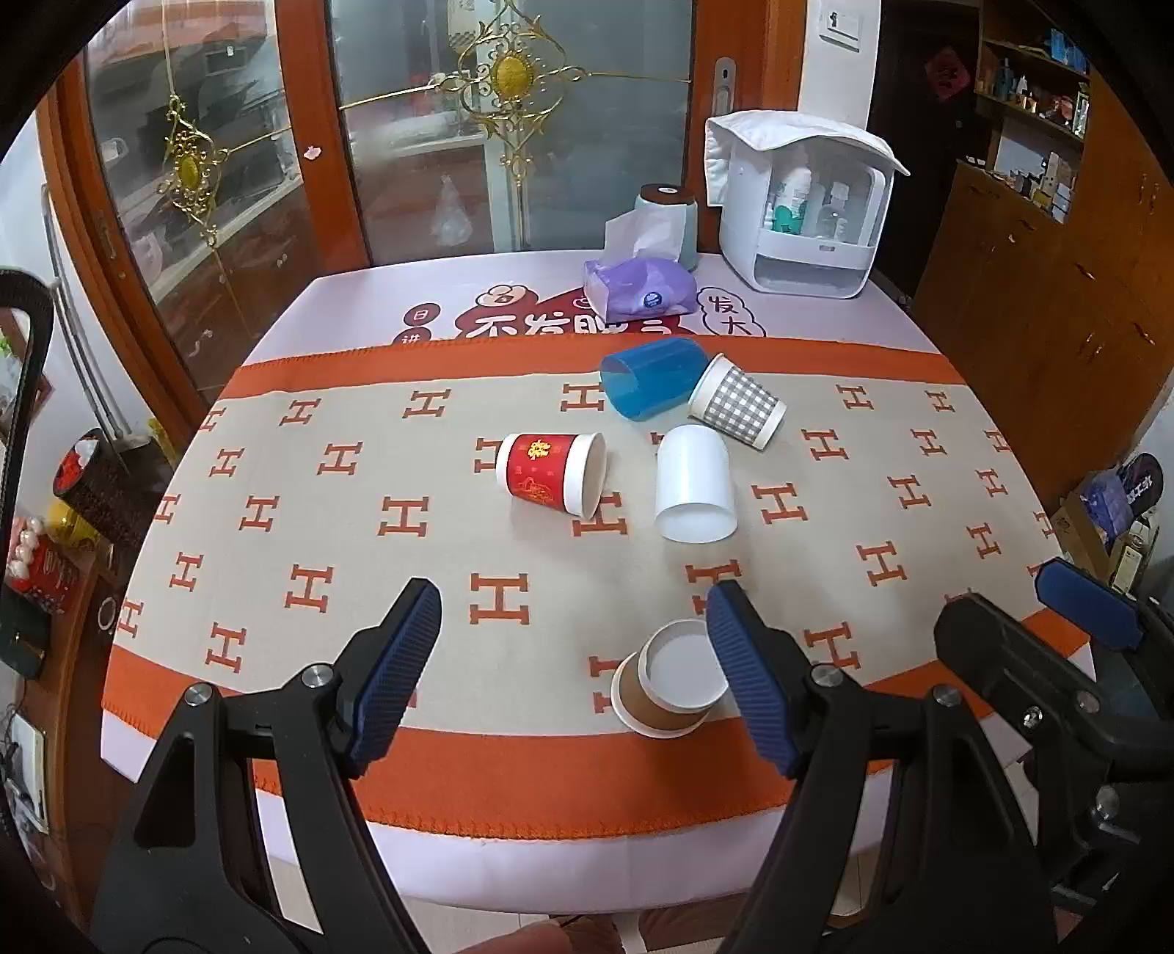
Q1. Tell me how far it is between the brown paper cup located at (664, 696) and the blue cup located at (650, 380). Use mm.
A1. 307

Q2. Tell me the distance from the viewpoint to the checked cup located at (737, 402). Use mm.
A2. 416

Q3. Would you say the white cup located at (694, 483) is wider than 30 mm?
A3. yep

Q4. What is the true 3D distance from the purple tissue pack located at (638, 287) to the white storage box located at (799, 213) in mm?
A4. 311

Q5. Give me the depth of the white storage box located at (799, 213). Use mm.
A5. 572

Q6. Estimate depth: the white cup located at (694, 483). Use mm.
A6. 349

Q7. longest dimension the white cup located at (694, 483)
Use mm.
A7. 105

